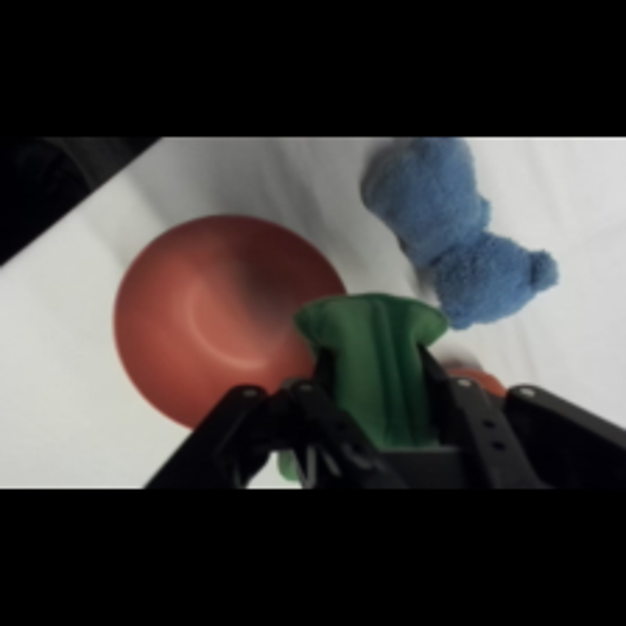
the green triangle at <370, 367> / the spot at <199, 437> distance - 7.0 cm.
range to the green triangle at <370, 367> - 13.6 cm.
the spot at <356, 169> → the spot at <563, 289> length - 22.1 cm.
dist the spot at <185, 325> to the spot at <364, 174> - 19.8 cm.
